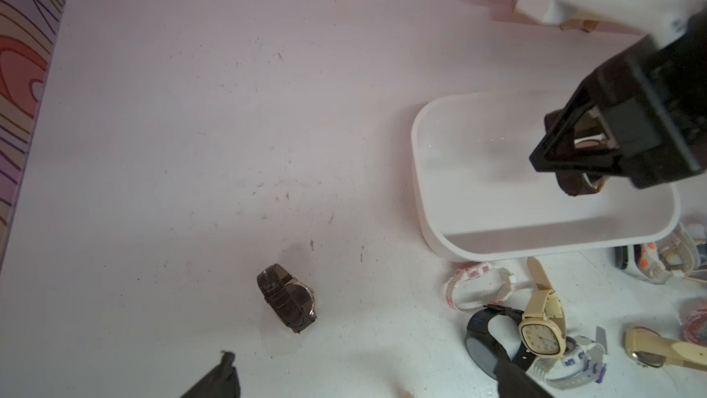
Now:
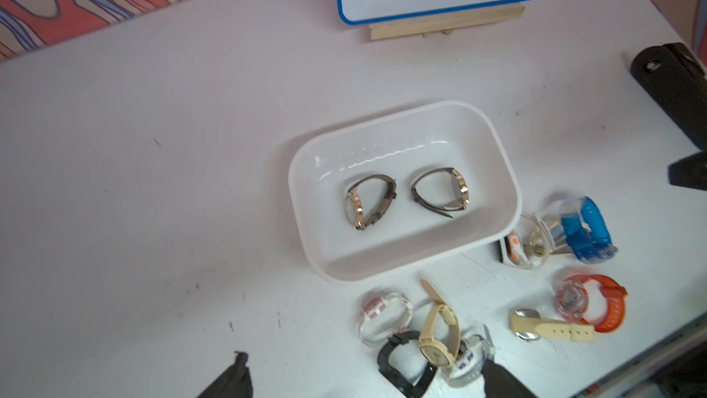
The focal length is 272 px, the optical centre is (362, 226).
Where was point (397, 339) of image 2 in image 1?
[499, 308]
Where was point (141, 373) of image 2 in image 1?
[212, 262]
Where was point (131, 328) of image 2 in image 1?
[214, 216]
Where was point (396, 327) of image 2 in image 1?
[488, 300]
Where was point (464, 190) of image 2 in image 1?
hidden
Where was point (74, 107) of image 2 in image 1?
[214, 11]
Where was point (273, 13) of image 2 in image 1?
out of view
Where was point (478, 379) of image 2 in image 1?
[580, 387]
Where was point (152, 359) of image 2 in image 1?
[226, 252]
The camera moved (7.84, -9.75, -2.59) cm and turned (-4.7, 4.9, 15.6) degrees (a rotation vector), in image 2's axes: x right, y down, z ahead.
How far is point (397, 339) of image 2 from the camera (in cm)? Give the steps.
Match in image 1: (499, 308)
Lens distortion: small
Without the rotation = (499, 308) rotated by (4.7, -4.9, -15.6) degrees = (482, 247)
Disparity in y = 247 - 339 = -92 px
Pixels from centre = 247 - 226 = 21 px
Depth = (focal length * move down - pixels from centre * move ahead) / disparity = (272 * (-9.75) - 21 * (-2.59)) / (-92) = (-2652 - (-54.39)) / (-92) = -2597.61 / (-92) = 28.2 cm
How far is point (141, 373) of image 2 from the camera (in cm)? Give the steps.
Match in image 1: (212, 262)
Lens distortion: small, but non-square pixels can throw off triangulation
Estimated depth ≈ 30.6 cm
